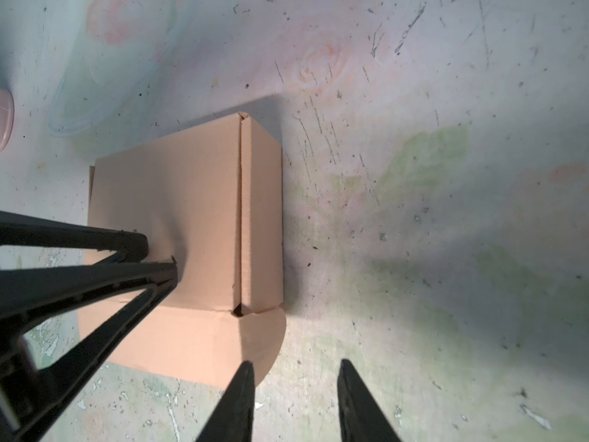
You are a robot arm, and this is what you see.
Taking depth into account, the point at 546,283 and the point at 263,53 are 21.7 centimetres apart.
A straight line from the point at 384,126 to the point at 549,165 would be 7.8 centimetres long.
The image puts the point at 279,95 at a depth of 18.4 centimetres.
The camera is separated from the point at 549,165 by 12.0 centimetres.
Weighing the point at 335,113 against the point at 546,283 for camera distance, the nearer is the point at 546,283.
